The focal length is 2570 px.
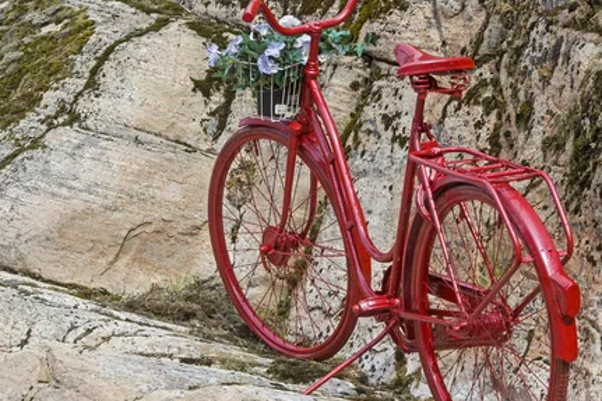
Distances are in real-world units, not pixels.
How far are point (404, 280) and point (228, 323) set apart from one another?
9.43ft

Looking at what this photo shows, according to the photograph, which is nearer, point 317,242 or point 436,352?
point 436,352

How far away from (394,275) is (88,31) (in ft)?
16.6

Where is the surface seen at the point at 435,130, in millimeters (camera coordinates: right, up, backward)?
(580, 302, -11148)

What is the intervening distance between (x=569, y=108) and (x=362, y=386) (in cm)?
144

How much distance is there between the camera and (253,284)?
1208cm

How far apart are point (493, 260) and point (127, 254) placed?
3480mm

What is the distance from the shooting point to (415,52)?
353 inches

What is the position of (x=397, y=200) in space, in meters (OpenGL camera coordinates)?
(0.42, 0.00, -11.17)

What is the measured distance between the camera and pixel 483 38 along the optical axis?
441 inches

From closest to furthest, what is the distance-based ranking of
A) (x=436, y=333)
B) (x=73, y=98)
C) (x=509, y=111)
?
(x=436, y=333) → (x=509, y=111) → (x=73, y=98)

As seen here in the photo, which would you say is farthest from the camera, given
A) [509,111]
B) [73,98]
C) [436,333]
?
[73,98]

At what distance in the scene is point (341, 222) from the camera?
972 cm

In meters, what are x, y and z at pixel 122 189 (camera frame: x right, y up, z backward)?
(-0.87, 0.05, -12.53)

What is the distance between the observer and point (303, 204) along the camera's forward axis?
12.1m

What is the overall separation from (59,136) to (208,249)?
3.18 feet

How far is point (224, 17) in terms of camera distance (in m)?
14.0

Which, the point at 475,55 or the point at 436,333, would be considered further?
the point at 475,55

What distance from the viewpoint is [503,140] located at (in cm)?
1054

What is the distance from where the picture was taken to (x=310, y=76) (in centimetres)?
991

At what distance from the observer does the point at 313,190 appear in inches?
411

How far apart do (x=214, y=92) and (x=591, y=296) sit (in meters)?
4.57

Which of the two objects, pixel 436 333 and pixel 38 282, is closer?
pixel 436 333
